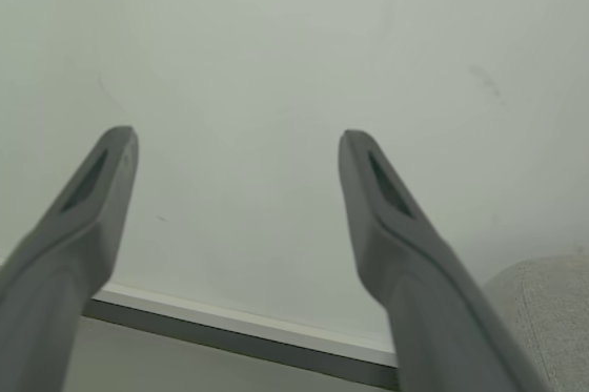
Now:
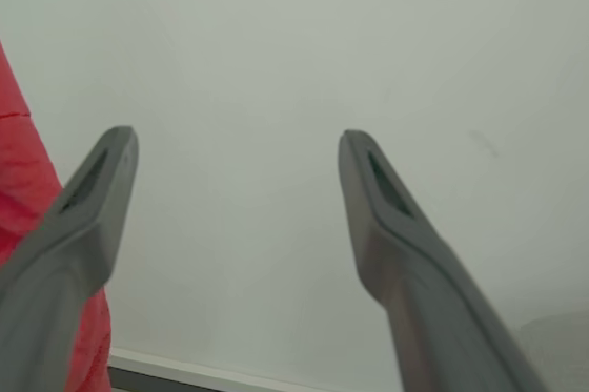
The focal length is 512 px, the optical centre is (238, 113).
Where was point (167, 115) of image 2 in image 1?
[147, 39]
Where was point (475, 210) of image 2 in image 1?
[467, 151]
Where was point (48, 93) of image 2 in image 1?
[18, 11]
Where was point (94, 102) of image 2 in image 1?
[67, 23]
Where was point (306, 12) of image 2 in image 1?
out of view
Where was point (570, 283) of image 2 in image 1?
[556, 228]
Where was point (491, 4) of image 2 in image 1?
out of view
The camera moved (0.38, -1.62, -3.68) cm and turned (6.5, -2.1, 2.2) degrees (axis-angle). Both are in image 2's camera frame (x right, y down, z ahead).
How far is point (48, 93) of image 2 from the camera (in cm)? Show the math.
Match in image 1: (18, 11)
Lens distortion: small
Without the rotation = (18, 11) rotated by (-6.5, 2.1, -2.2) degrees = (40, 79)
Shift in y = 79 - 93 = -14 px
Pixels from centre = 79 - 113 = -34 px
Depth = (focal length * move down - pixels from centre * move ahead) / shift = (512 * (-1.62) - (-34) * (-3.68)) / (-14) = (-829.44 - 125.12) / (-14) = -954.56 / (-14) = 68.2 cm
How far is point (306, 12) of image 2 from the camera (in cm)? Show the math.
Match in image 1: out of view, so can't triangulate
Estimated depth: about 55.8 cm
